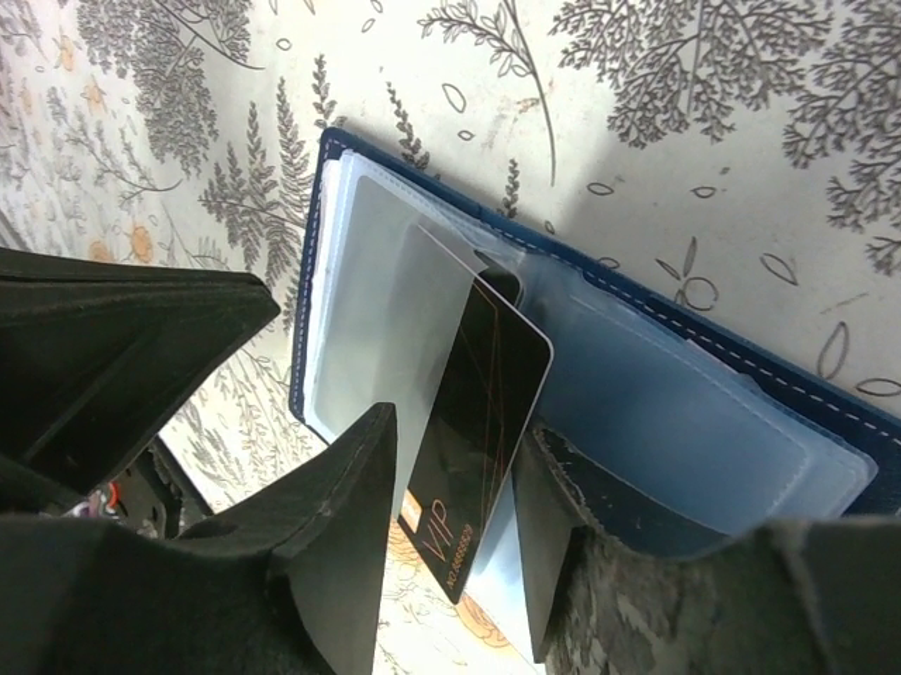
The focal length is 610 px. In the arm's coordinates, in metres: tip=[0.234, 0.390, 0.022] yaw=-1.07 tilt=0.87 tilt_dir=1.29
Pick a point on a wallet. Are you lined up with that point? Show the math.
Wallet: pixel (729, 439)
Going straight down, the gripper lands at: (452, 419)
Offset right in the image ≈ 0.061 m
Offset up in the image ≈ 0.009 m, after correcting for the viewing angle (in raw pixels, the point is below the landing spot)
Image right, in the arm's axes = (cos(yaw), sin(yaw)) = (cos(-1.07), sin(-1.07)) = (0.480, -0.877)
Image up, in the arm's axes = (-sin(yaw), cos(yaw)) = (0.877, 0.480)
Move = offset right × image right + offset up × image up = 0.061 × (0.480, -0.877) + 0.009 × (0.877, 0.480) = (0.037, -0.049) m
Target = tip + move = (0.234, 0.390) + (0.037, -0.049) = (0.271, 0.341) m
Distance to move = √(0.037² + (-0.049)²) = 0.061 m
Lined up (within 0.02 m)? 0.061 ≥ 0.02, so no
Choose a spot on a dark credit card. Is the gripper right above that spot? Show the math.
Dark credit card: pixel (497, 364)
Going straight down, the gripper lands at: (452, 419)
Offset right in the image ≈ 0.016 m
Offset up in the image ≈ 0.019 m
Image right, in the arm's axes = (cos(yaw), sin(yaw)) = (cos(-1.07), sin(-1.07)) = (0.480, -0.877)
Image up, in the arm's axes = (-sin(yaw), cos(yaw)) = (0.877, 0.480)
Move = offset right × image right + offset up × image up = 0.016 × (0.480, -0.877) + 0.019 × (0.877, 0.480) = (0.024, -0.005) m
Target = tip + move = (0.234, 0.390) + (0.024, -0.005) = (0.258, 0.385) m
Distance to move = √(0.024² + (-0.005)²) = 0.025 m
Lined up (within 0.02 m)? 0.025 ≥ 0.02, so no
